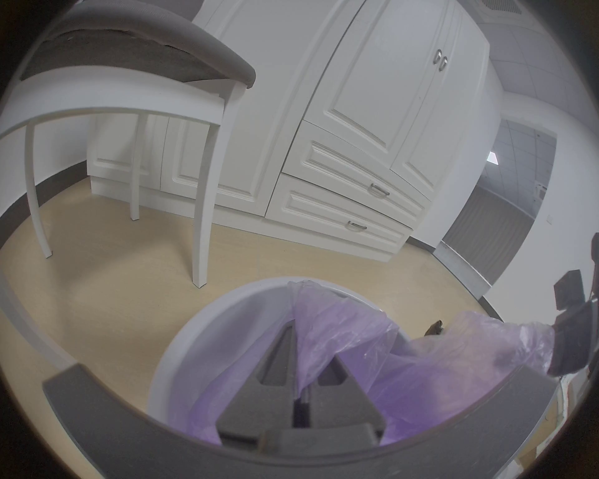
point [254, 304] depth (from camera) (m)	0.13
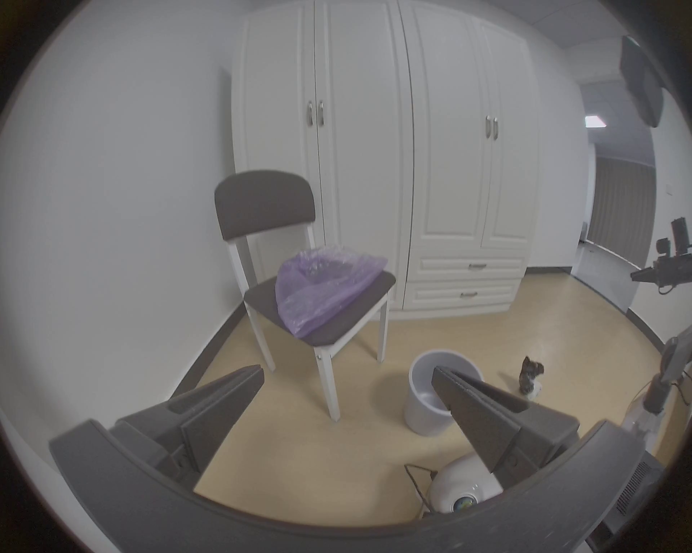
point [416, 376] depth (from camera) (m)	0.55
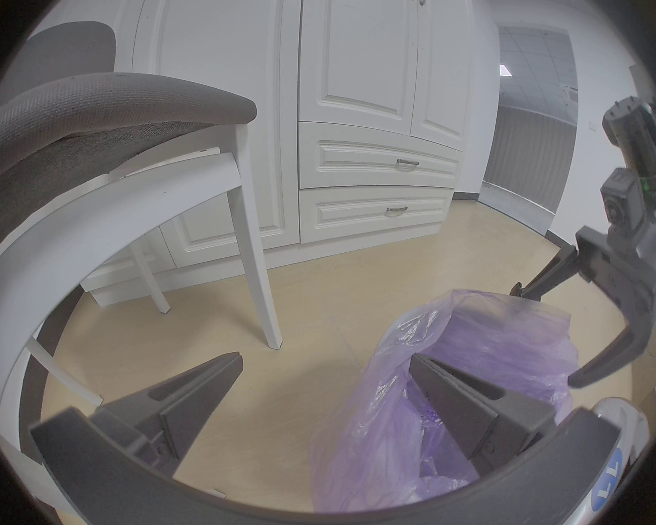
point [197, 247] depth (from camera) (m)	0.47
